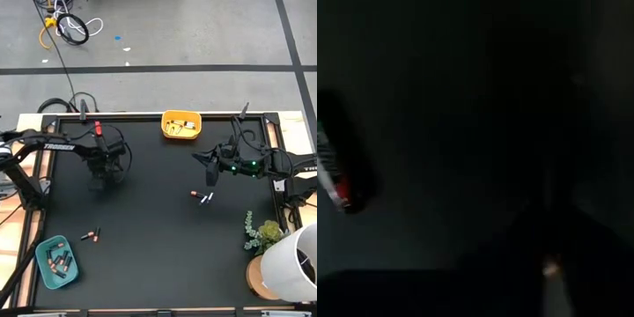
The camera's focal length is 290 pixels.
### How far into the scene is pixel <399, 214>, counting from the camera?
~11.3 cm

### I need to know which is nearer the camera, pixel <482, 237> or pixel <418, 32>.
Pixel <418, 32>

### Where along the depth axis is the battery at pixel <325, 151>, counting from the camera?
~10.4 cm

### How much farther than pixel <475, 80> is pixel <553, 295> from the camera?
~3.0 cm

